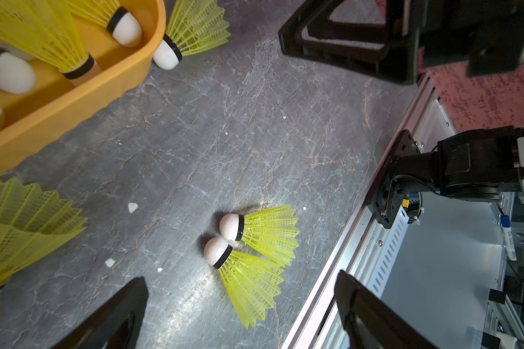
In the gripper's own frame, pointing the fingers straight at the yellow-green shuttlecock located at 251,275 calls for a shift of 0.9 centimeters to the right and 8.1 centimeters down.
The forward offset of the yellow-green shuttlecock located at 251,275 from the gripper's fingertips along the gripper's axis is 6.7 centimeters.
